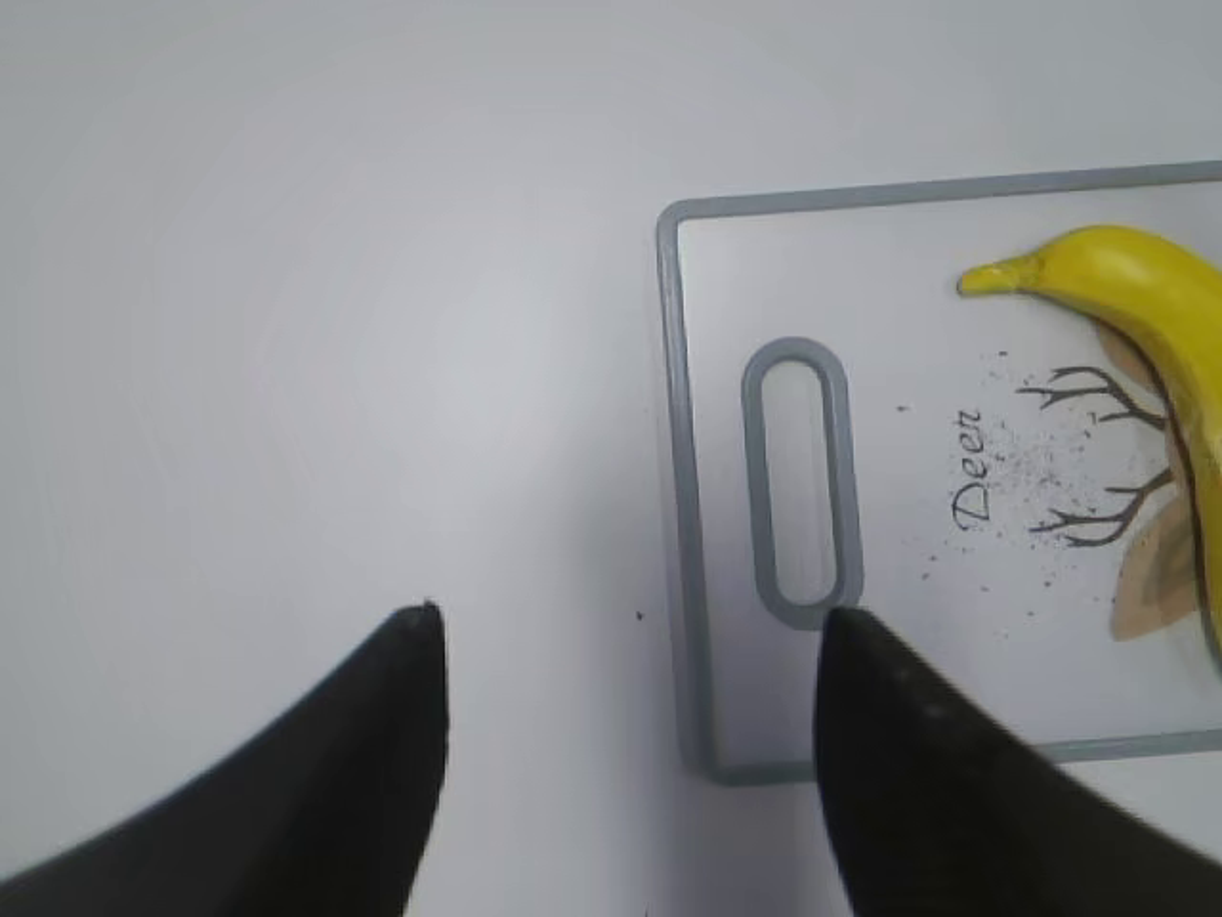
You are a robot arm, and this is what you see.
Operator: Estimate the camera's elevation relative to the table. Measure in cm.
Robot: 36.3 centimeters
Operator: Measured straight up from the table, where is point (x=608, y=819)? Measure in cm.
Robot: 0.0 centimeters
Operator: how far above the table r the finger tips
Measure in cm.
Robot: 24.3 centimeters
